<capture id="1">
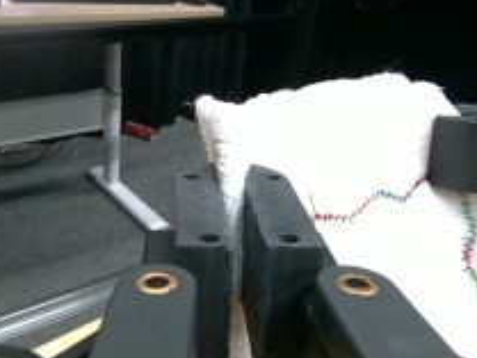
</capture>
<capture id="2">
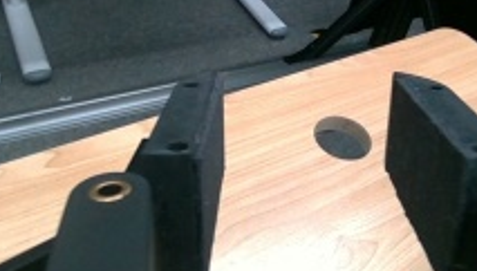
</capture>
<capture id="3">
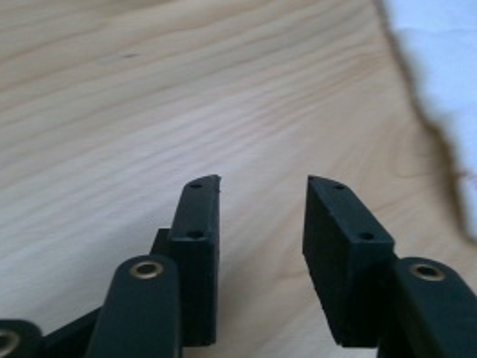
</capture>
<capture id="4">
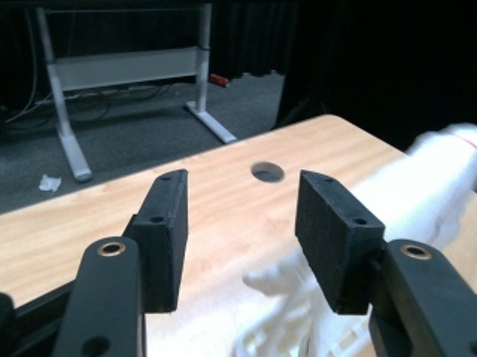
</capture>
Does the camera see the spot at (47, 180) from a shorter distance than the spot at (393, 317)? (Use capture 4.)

No

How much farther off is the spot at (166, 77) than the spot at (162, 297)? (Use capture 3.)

Roughly 0.099 meters

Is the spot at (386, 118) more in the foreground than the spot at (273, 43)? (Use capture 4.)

Yes

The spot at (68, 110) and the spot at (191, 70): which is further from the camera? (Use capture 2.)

The spot at (191, 70)

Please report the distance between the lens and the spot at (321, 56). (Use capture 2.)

Roughly 1.510 meters

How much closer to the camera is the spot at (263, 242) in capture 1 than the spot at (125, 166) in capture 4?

1.365 meters

